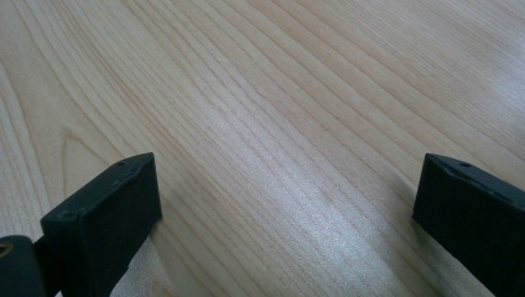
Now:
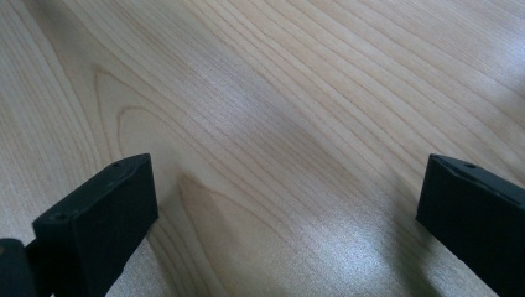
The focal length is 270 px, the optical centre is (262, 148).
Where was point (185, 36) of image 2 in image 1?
[169, 94]
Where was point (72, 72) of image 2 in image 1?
[38, 137]
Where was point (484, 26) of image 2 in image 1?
[511, 90]
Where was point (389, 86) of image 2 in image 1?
[400, 166]
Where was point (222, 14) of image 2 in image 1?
[212, 67]
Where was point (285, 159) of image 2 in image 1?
[275, 262]
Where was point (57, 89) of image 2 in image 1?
[19, 159]
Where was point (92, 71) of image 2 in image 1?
[61, 136]
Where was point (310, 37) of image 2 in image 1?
[310, 99]
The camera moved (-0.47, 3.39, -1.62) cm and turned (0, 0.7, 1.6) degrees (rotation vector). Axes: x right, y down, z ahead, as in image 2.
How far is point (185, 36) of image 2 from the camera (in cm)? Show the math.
In image 1: (169, 94)
Lens distortion: small
Without the rotation = (169, 94) rotated by (0, -0.7, -1.6) degrees = (164, 96)
Shift in y = 96 - 36 = 60 px
Pixels from centre = 96 - 148 = -52 px
Depth = (focal length * move down - pixels from centre * move ahead) / shift = (270 * 3.39 - (-52) * (-1.62)) / 60 = (915.3 - 84.24) / 60 = 831.06 / 60 = 13.9 cm
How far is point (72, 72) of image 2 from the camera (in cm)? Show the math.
In image 1: (38, 137)
Lens distortion: small
Without the rotation = (38, 137) rotated by (0, -0.7, -1.6) degrees = (32, 143)
Shift in y = 143 - 72 = 71 px
Pixels from centre = 143 - 148 = -5 px
Depth = (focal length * move down - pixels from centre * move ahead) / shift = (270 * 3.39 - (-5) * (-1.62)) / 71 = (915.3 - 8.1) / 71 = 907.2 / 71 = 12.8 cm
